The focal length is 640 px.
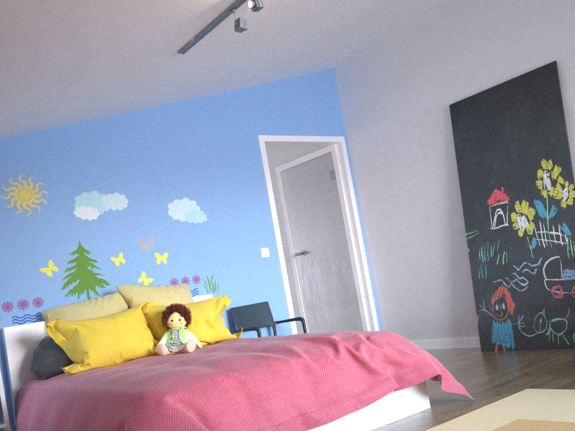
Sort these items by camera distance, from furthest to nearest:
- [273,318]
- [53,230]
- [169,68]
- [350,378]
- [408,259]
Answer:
[408,259], [273,318], [53,230], [169,68], [350,378]

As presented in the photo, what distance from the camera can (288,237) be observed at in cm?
689

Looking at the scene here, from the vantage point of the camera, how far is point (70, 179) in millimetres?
4613

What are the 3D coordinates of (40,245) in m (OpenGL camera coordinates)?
(-1.69, -0.21, -4.40)

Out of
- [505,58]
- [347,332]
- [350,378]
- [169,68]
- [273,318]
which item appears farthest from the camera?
[273,318]

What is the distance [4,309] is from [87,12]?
7.40 feet

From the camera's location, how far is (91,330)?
3859mm

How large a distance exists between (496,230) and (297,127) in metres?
2.09

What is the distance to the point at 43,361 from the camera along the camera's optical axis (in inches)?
154

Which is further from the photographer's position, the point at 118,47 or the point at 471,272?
the point at 471,272

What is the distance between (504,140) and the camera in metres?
4.86

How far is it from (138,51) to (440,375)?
2375mm

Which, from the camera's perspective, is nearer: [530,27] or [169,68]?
[169,68]

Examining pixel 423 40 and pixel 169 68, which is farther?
pixel 423 40

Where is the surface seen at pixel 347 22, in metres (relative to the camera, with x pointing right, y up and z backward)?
(0.44, 1.40, -4.71)

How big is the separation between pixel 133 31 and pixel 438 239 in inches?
129

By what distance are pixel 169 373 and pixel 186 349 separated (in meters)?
1.07

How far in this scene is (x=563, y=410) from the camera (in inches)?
109

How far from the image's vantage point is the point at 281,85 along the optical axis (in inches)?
235

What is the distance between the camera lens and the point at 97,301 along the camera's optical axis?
4285mm

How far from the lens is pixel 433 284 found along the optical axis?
18.3ft

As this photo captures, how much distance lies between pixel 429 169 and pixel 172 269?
2.35m

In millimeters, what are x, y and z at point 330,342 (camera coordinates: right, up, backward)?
(211, -630, -3133)
